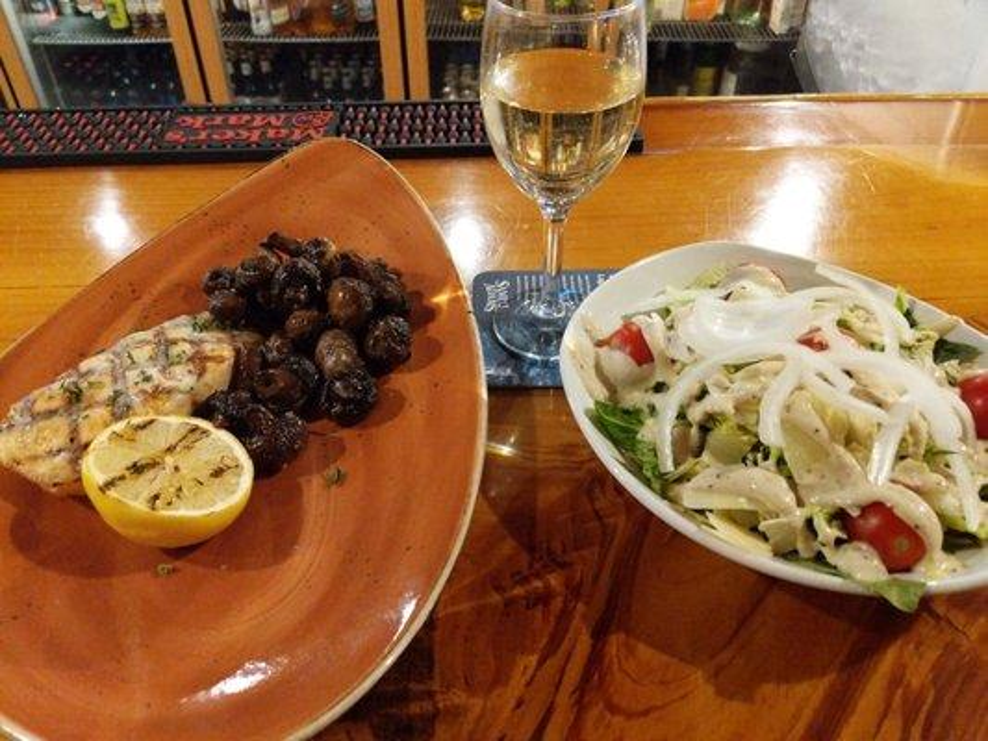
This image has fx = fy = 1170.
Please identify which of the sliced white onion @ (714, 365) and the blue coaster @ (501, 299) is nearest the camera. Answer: The closer one is the sliced white onion.
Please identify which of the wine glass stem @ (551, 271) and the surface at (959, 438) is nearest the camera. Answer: The closer one is the surface at (959, 438).
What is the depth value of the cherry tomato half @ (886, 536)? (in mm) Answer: The camera is 398 millimeters from the cherry tomato half @ (886, 536).
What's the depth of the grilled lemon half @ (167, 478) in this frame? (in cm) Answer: Approximately 42.6 centimeters.
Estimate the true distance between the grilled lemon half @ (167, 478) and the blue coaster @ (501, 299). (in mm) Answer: Roughly 210 millimeters.
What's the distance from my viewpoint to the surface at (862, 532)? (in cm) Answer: Around 40.4 centimeters.
